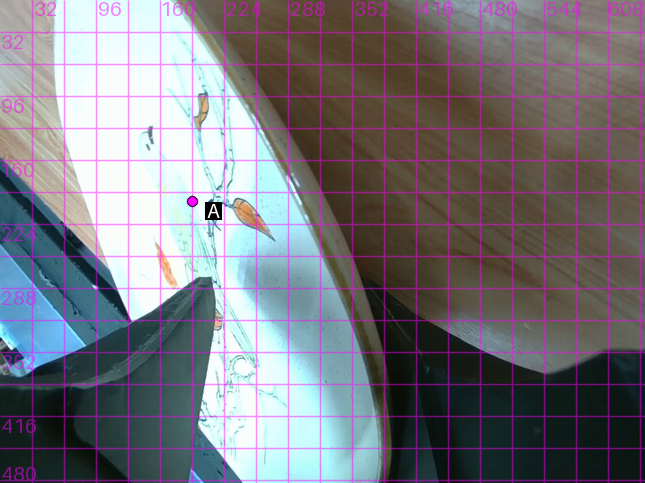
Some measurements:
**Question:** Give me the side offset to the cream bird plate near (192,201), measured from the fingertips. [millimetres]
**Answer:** 34 millimeters left, more or less.

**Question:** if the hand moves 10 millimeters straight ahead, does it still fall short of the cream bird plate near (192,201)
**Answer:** yes

